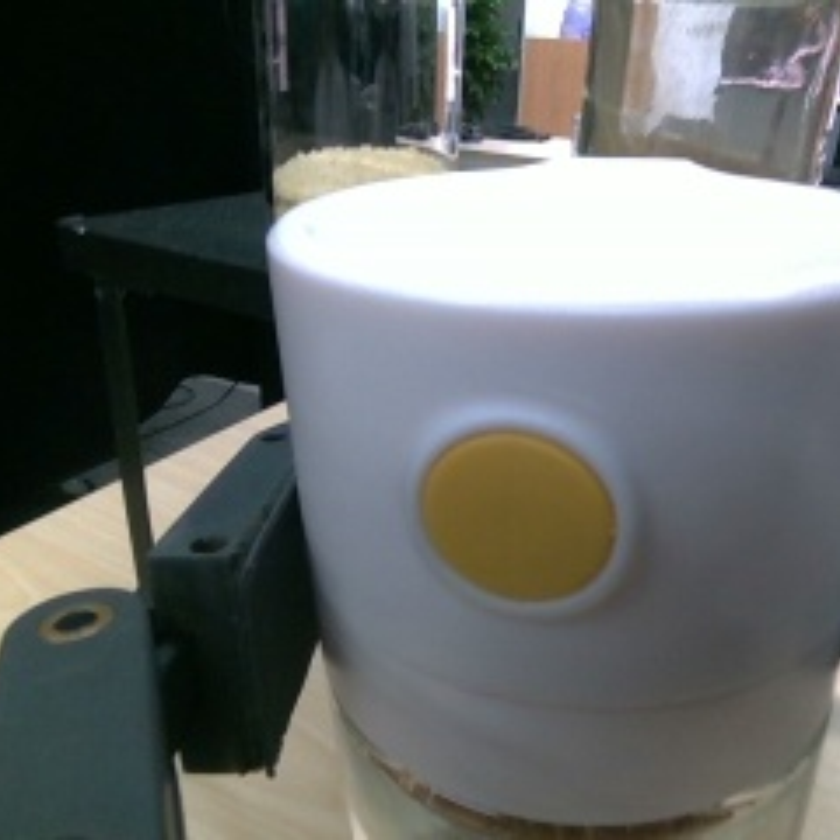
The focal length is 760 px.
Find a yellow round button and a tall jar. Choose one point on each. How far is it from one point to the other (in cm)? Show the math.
Yellow round button: pixel (519, 505), depth ~ 5.8 cm
Tall jar: pixel (362, 57), depth ~ 20.0 cm
Offset in the image plane ~ 10.8 cm
Depth offset = 20.0 - 5.8 = 14.2 cm
Straight-line distance = sqrt(offset in the image plane**2 + depth offset**2) = sqrt(10.8**2 + 14.2**2) = 17.8 cm
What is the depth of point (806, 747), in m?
0.079
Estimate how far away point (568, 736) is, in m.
0.067
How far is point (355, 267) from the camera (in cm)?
5.7
